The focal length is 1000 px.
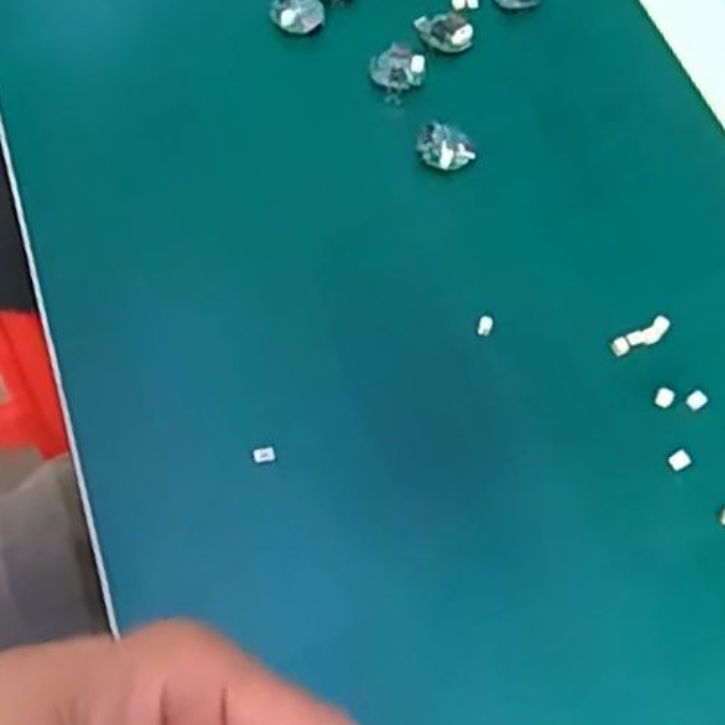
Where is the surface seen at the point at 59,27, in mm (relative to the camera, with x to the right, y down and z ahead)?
(-140, -155, 451)

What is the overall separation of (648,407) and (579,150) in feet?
0.380

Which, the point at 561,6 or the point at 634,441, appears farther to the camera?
the point at 561,6

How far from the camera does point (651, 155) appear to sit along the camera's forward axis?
42.0cm

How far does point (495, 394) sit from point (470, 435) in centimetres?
1.9

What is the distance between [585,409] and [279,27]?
216mm

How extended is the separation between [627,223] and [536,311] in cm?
5.8

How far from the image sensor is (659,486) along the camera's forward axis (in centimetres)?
36.2

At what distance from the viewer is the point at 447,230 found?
0.402m

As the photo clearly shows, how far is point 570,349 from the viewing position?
0.382 m

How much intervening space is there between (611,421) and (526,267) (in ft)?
0.226

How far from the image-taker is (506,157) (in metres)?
0.417

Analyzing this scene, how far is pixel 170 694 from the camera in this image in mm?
209

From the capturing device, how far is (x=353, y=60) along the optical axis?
1.436ft

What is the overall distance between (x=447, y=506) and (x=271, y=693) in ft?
0.521

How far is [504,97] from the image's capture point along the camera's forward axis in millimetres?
432

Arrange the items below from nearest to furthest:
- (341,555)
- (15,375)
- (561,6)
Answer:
(341,555) → (561,6) → (15,375)

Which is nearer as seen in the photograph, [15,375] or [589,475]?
[589,475]

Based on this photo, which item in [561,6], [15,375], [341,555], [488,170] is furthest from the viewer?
[15,375]

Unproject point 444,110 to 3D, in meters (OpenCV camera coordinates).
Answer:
(0.035, -0.108, 0.428)

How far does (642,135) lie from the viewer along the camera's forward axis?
425mm

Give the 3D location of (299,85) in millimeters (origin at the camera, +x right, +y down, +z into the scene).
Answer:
(-28, -122, 435)

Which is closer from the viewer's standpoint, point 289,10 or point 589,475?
point 589,475
